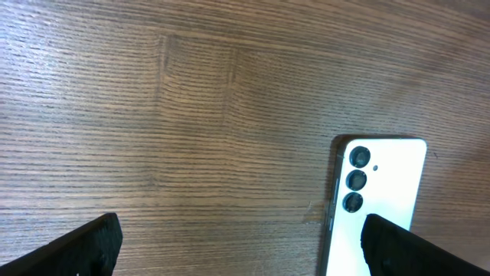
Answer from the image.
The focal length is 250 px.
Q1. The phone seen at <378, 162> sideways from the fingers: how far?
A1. The side-to-side move that centers the gripper on the phone seen at <378, 162> is 0.091 meters right.

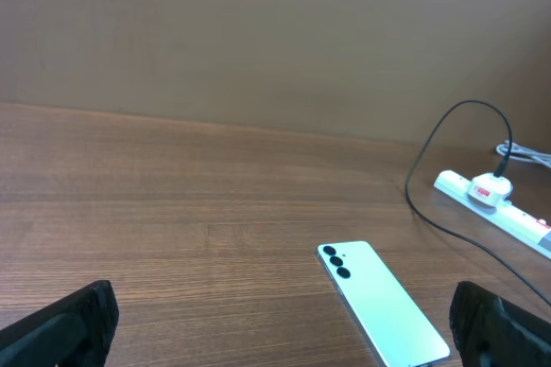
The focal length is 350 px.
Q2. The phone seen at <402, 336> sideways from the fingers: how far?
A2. The side-to-side move that centers the gripper on the phone seen at <402, 336> is 0.100 meters right.

